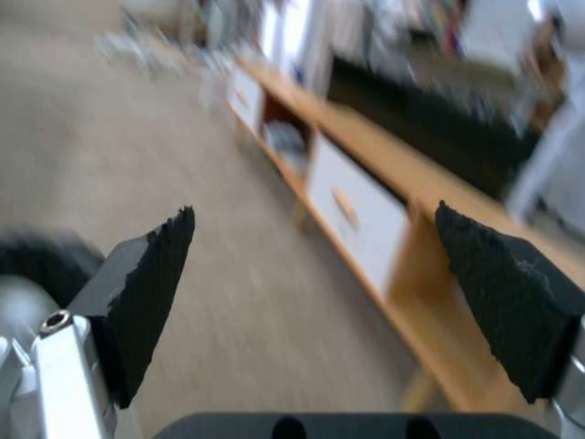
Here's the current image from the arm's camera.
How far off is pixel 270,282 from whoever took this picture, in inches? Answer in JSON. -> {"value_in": 38.3}
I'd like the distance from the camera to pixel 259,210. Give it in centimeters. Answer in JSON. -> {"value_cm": 130.4}
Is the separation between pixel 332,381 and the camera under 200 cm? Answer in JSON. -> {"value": true}
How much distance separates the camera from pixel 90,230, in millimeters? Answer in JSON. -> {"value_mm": 886}
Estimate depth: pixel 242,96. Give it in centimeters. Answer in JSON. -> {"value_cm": 164.3}
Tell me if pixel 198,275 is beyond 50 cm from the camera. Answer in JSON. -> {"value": true}
